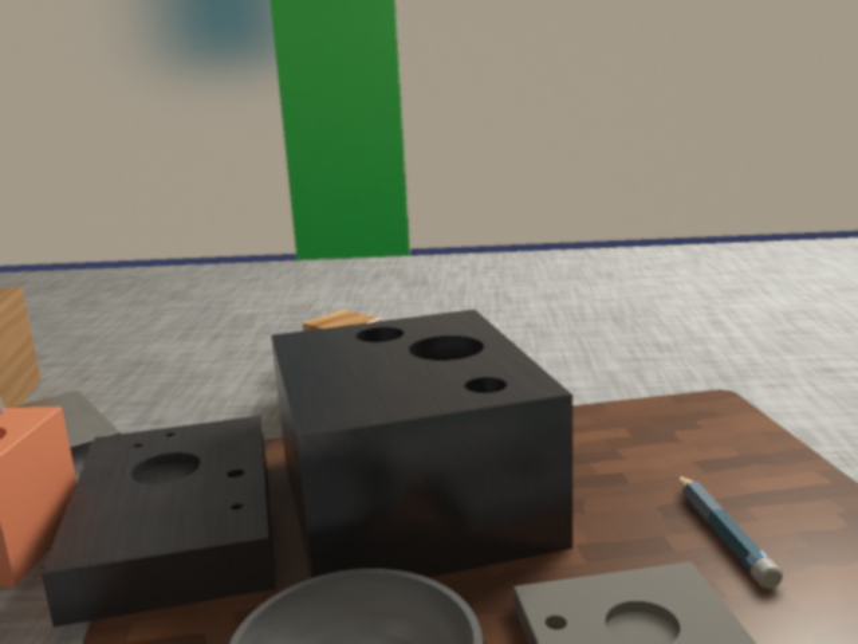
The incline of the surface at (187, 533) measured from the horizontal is 0 deg.
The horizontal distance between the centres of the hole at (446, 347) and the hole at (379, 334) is 43 mm.
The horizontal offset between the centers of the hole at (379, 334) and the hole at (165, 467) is 116 mm.
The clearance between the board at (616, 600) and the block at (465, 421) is 30 mm.
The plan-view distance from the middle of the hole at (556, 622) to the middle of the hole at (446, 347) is 133 mm.
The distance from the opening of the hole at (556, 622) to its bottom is 5 mm.
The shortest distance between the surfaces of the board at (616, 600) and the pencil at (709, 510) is 23 mm.
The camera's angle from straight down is 72 deg.
